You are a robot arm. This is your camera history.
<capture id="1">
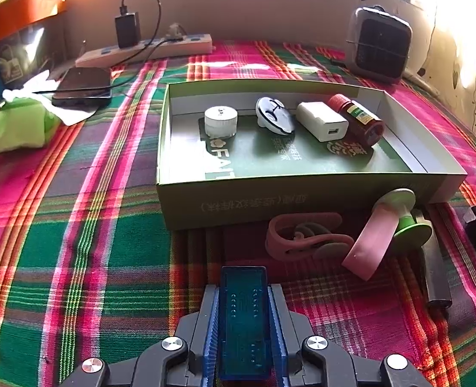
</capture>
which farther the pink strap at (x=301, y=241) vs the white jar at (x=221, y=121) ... The white jar.
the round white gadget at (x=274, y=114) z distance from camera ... 217 millimetres.
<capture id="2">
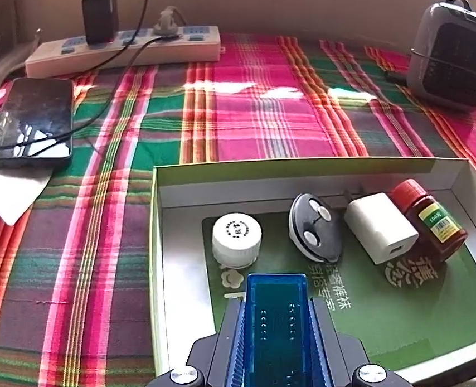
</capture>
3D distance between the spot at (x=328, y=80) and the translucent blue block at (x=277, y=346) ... 349 millimetres.
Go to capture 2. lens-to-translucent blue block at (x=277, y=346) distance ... 105 millimetres.
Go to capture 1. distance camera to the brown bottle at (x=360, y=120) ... 210 millimetres.
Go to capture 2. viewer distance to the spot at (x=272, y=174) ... 215 millimetres.
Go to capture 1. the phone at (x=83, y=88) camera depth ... 266 millimetres.
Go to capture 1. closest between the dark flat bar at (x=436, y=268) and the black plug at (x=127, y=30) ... The dark flat bar.
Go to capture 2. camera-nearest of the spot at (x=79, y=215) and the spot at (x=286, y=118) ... The spot at (x=79, y=215).
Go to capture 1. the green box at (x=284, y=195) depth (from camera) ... 140 millimetres.
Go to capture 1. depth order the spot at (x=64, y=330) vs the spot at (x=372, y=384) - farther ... The spot at (x=64, y=330).
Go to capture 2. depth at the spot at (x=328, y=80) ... 385 millimetres.
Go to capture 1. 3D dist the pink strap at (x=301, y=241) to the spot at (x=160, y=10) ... 580 millimetres.
